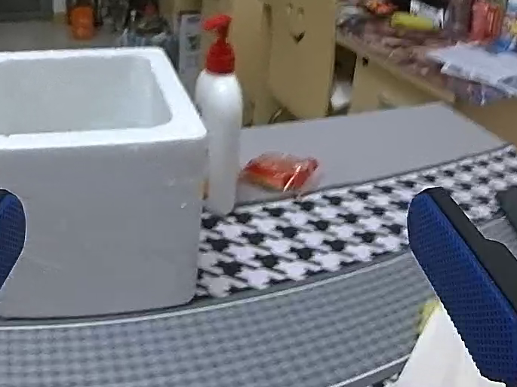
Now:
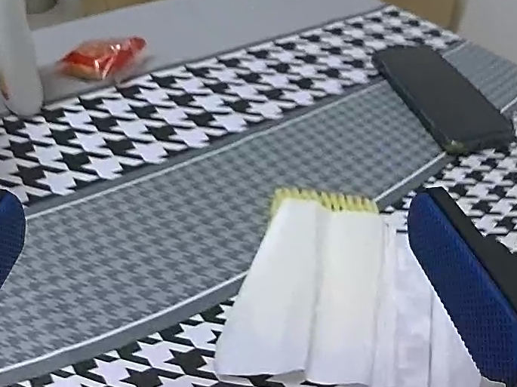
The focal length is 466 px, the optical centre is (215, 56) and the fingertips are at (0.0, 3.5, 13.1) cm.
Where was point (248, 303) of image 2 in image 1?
[407, 381]
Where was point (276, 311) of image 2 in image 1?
out of view
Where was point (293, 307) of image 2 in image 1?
[439, 386]
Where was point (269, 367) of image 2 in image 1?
out of view
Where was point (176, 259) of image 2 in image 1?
[353, 346]
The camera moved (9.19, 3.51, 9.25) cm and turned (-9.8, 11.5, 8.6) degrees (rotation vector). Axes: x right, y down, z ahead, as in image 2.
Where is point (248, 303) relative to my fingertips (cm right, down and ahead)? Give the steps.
Match in image 1: (407, 381)
Lens distortion: too large to triangulate
Depth ≈ 21.1 cm
Right of the camera ≈ 1.7 cm
Down from the camera ≈ 12.5 cm
Offset = (right, down, depth) − fingertips = (1.7, 12.5, 21.1) − (0.0, 3.5, 13.1) = (1.7, 9.0, 8.0) cm
Between the fingers? no
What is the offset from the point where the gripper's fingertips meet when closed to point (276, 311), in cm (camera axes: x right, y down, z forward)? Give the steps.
Match in image 1: out of view, so can't triangulate
Depth ≈ 20.3 cm
Right of the camera ≈ 3.0 cm
Down from the camera ≈ 12.5 cm
Offset = (right, down, depth) − fingertips = (3.0, 12.5, 20.3) − (0.0, 3.5, 13.1) = (3.0, 9.0, 7.2) cm
Between the fingers? no
